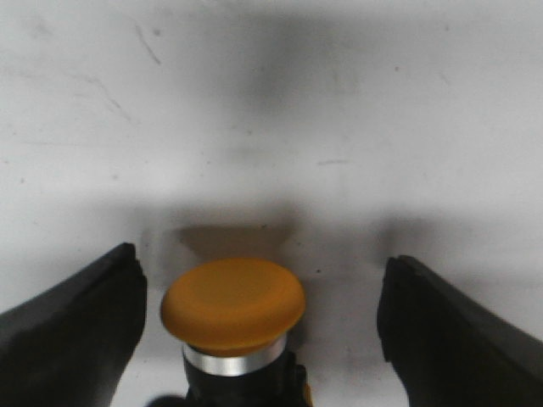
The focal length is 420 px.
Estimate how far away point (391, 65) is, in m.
0.121
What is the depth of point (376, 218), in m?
0.131
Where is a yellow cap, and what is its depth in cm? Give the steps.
Location: (229, 305)
Opposite edges: (161, 307), (304, 307)
Span in the image = 304 - 161 = 143 px
Actual span ≈ 3.7 cm
Depth = focal length · actual span / span in the image = 420 · 3.7 / 143 = 10.9 cm
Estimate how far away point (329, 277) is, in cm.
13.4
